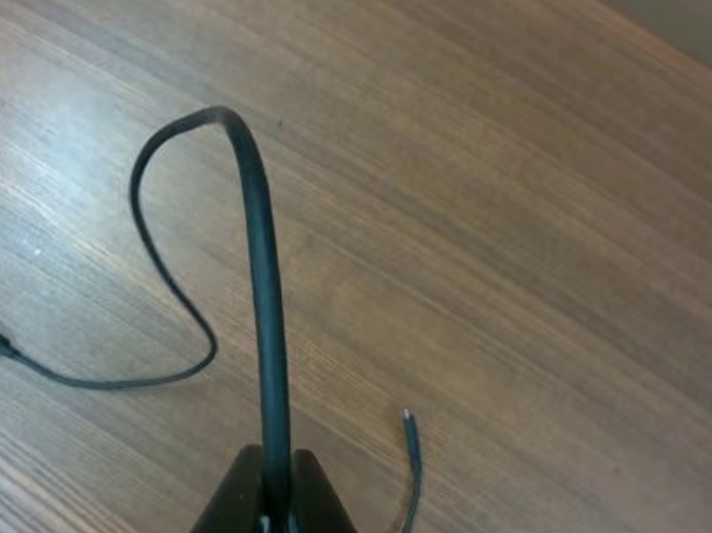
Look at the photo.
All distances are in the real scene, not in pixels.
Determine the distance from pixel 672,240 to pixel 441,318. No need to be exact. 18 cm
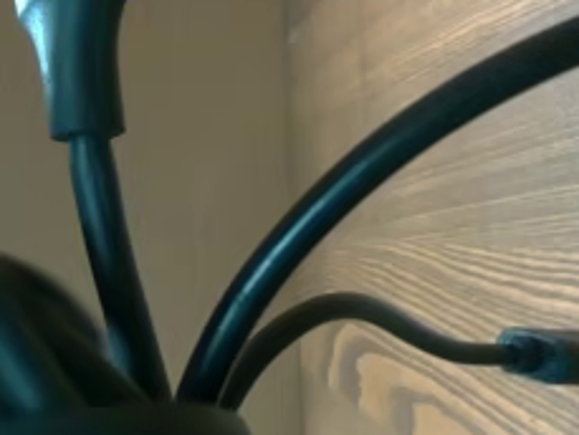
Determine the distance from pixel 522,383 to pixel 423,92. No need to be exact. 21 cm
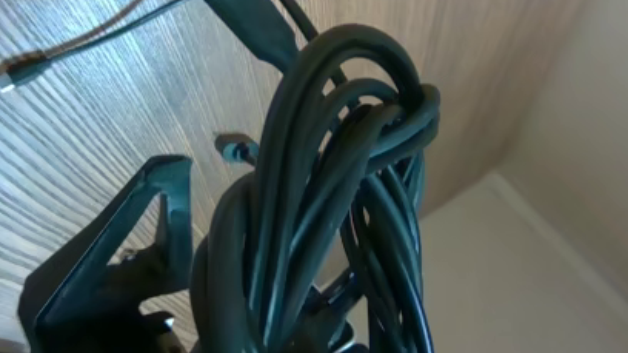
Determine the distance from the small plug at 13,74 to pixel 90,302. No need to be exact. 14 cm
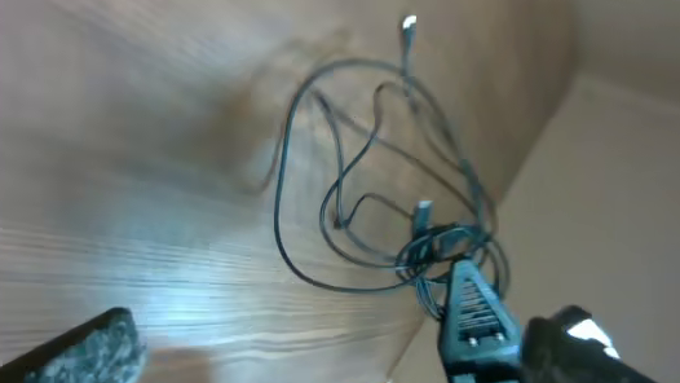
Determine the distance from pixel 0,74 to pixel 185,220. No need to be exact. 15 cm
